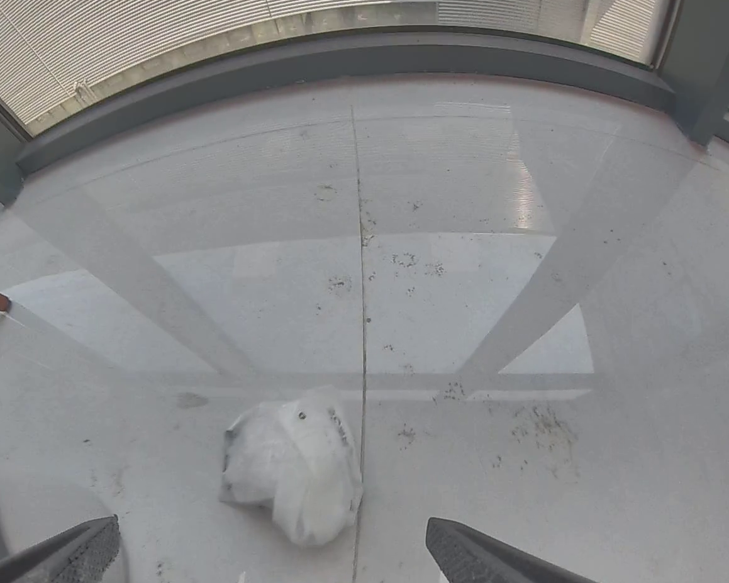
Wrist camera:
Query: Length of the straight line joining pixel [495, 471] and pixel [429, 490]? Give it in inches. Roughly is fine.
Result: 2 inches
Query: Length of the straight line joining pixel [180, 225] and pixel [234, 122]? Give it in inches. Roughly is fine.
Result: 9 inches
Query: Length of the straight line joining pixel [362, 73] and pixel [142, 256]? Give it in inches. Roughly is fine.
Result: 18 inches
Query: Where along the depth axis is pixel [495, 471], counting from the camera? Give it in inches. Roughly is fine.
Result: 9 inches
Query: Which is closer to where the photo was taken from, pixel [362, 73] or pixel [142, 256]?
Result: pixel [142, 256]
